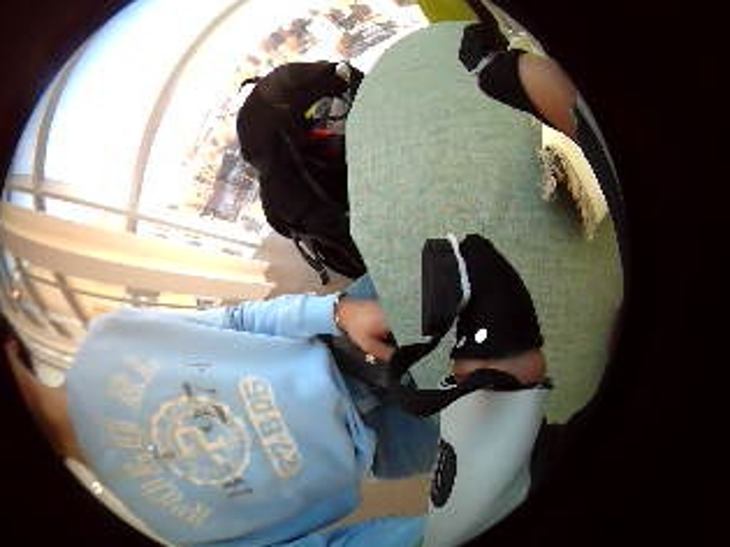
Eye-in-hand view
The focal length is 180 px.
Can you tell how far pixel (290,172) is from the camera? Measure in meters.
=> Around 0.422 meters.
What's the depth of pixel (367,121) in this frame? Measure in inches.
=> Around 8.2 inches.
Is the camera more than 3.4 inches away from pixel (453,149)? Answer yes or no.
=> Yes.
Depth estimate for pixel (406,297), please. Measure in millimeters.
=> Around 173 millimeters.
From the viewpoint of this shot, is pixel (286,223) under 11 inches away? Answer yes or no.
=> No.
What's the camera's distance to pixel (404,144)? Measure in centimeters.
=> Around 18.2 centimeters.
